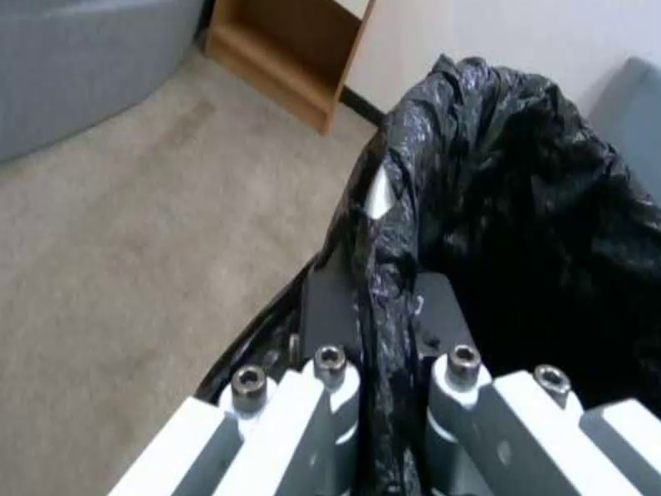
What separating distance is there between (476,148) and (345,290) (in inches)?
3.52

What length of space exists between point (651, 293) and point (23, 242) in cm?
67.1

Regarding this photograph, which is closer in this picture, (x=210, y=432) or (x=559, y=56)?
(x=210, y=432)

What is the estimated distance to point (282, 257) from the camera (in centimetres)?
79.4

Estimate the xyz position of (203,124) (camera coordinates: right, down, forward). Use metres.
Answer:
(-0.296, -0.216, 0.951)

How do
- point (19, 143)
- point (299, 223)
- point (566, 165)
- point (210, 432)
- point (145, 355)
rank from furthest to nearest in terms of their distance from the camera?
point (299, 223), point (19, 143), point (145, 355), point (566, 165), point (210, 432)

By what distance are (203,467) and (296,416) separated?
1.7 cm

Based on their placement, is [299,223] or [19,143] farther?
[299,223]

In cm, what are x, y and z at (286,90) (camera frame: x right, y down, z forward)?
(-12.7, -34.7, 119.9)

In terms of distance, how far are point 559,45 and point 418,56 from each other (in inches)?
18.30

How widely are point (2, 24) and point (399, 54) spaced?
1167 millimetres

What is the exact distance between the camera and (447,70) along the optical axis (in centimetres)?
15.7

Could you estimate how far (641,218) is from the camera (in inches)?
7.66

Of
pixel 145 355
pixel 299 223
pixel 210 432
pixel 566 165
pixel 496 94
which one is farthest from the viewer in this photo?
pixel 299 223

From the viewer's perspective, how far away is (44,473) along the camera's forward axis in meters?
0.399

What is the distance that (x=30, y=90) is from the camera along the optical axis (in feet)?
1.945

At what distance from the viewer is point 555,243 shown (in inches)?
7.90

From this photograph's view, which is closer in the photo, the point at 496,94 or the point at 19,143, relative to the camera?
the point at 496,94

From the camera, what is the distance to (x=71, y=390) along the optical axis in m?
0.459

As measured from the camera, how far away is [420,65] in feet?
4.700

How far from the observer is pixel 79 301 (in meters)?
0.531

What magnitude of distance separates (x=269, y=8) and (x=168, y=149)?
71.7cm

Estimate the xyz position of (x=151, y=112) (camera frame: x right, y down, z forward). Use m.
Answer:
(-0.383, -0.218, 0.874)
